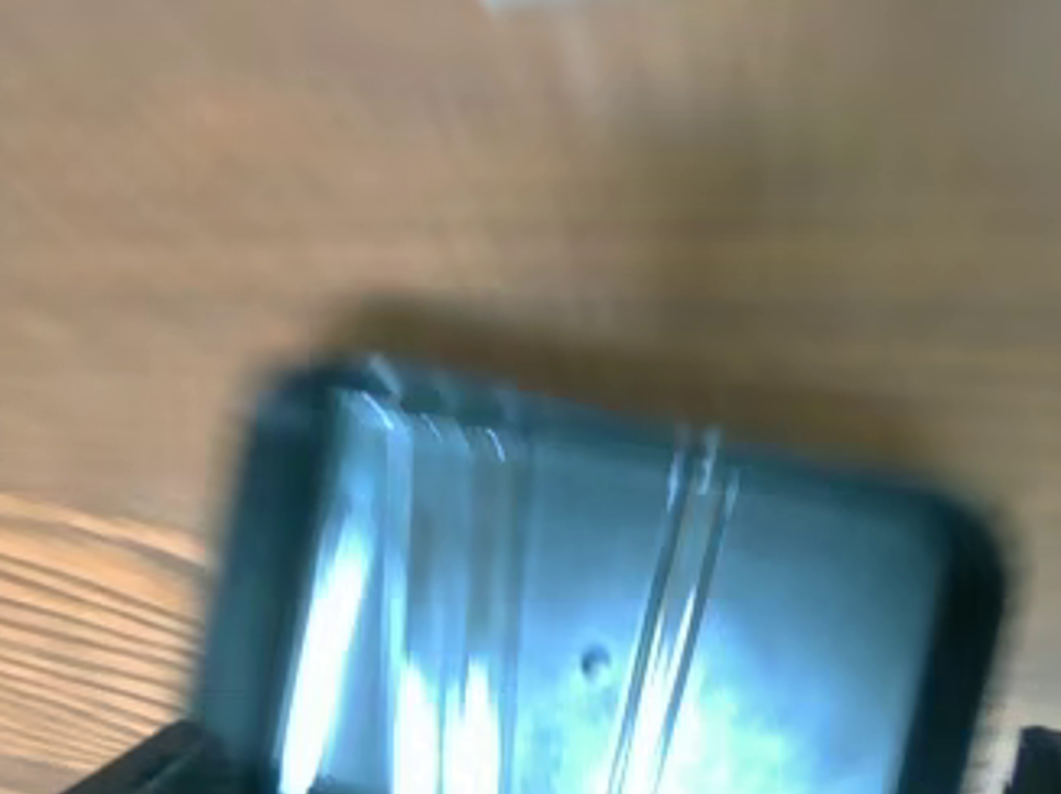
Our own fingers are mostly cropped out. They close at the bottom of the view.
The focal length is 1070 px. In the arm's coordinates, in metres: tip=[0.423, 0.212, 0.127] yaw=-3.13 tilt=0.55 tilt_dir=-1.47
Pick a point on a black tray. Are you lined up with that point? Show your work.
Black tray: pixel (590, 694)
Where the gripper would land: (706, 565)
Offset right in the image ≈ -0.026 m
Offset up in the image ≈ -0.030 m
Image right, in the arm's axes = (cos(yaw), sin(yaw)) = (cos(-3.13), sin(-3.13)) = (-1.000, -0.012)
Image up, in the arm's axes = (-sin(yaw), cos(yaw)) = (0.012, -1.000)
Move = offset right × image right + offset up × image up = -0.026 × (-1.000, -0.012) + (-0.030) × (0.012, -1.000) = (0.026, 0.030) m
Goal = tip + move = (0.423, 0.212) + (0.026, 0.030) = (0.449, 0.242) m
Length of the move = √(0.026² + 0.030²) = 0.040 m
Lined up (within 0.02 m)? 0.040 ≥ 0.02, so no
